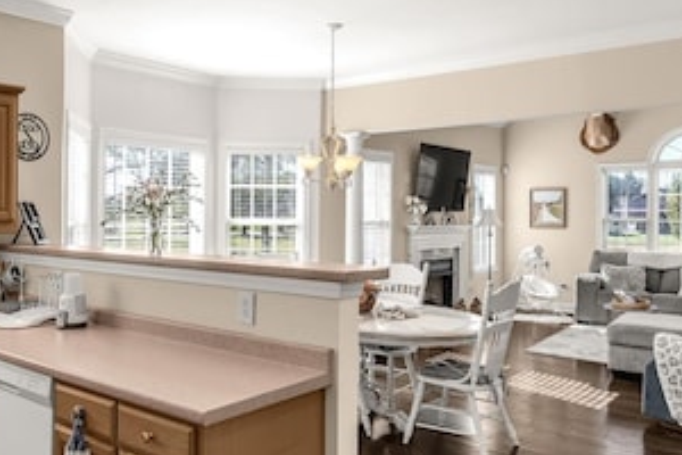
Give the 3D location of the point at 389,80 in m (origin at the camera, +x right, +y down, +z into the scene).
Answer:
(0.42, -1.39, 6.58)

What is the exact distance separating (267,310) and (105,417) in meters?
0.71

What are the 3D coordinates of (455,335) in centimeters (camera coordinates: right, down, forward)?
(66, 65, 433)

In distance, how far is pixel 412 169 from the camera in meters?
8.85

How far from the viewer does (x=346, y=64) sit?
6.36 m

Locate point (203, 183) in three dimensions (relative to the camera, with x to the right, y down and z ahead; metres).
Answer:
(-1.41, -0.45, 6.73)

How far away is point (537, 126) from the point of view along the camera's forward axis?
10549 mm

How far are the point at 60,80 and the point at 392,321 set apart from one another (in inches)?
108

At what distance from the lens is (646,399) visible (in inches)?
197

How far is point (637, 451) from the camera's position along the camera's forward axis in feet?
14.8

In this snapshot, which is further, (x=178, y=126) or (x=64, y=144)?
(x=178, y=126)

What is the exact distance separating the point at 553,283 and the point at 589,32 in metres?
5.43

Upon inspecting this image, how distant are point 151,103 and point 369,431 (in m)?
3.57

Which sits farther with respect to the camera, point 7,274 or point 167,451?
point 7,274

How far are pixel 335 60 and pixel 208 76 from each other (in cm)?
140

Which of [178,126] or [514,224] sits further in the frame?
[514,224]

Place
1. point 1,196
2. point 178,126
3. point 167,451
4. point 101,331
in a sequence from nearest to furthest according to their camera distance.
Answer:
point 167,451, point 101,331, point 1,196, point 178,126

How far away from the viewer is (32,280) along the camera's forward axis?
3647 millimetres

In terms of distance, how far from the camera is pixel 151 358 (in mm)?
2507

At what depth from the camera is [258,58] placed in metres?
6.01

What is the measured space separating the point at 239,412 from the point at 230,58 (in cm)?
455

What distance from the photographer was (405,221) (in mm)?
8707

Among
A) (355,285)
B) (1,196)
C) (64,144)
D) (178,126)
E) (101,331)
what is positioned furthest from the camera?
(178,126)
